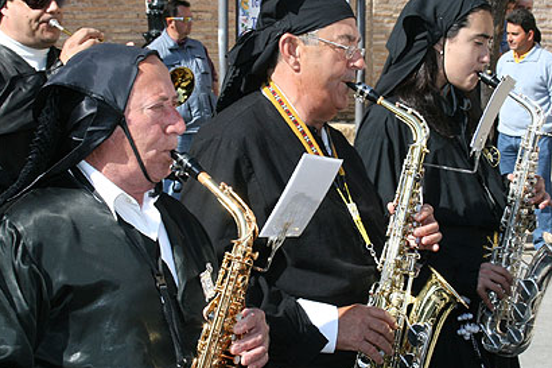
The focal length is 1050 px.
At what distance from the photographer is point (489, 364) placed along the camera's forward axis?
4176 millimetres

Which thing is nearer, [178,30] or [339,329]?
[339,329]

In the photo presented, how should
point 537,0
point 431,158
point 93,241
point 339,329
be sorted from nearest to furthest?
point 93,241
point 339,329
point 431,158
point 537,0

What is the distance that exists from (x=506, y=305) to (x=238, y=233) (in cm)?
159

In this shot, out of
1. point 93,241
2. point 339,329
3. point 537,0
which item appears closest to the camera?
point 93,241

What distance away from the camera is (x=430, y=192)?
4204mm

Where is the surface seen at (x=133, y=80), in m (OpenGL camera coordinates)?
(-0.36, 0.27, -2.71)

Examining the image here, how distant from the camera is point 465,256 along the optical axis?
422 cm

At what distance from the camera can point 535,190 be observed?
469 centimetres

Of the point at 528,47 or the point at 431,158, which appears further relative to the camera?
the point at 528,47

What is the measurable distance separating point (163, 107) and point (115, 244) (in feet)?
1.29

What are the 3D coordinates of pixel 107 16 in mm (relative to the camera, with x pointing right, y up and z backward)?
(-2544, 2517, -15928)

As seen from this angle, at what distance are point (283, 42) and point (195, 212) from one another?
0.71 metres

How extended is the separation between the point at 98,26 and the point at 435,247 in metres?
12.8

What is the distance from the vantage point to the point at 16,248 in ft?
8.24

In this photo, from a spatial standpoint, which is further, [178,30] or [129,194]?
[178,30]

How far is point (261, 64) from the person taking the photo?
11.9 feet

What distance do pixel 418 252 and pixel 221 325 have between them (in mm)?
1324

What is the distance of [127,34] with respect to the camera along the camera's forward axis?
16198 millimetres

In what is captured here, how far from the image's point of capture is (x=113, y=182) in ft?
8.84

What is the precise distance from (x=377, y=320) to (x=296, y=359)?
1.09ft

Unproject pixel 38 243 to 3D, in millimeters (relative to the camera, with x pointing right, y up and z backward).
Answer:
(-565, -141, -2519)

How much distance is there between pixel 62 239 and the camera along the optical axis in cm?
253
